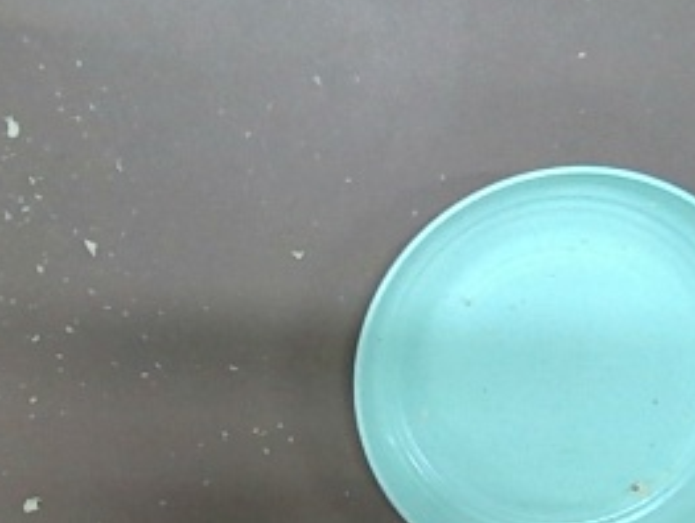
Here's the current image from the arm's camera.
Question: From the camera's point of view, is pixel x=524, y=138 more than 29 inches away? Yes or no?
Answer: No.

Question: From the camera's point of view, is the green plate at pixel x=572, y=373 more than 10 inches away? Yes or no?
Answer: Yes.

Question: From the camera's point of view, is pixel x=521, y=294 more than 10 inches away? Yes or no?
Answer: Yes.

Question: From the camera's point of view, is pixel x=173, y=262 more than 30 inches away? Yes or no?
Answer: No.

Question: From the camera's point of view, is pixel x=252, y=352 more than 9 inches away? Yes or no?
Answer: Yes.

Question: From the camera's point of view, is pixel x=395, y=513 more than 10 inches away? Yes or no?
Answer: Yes.

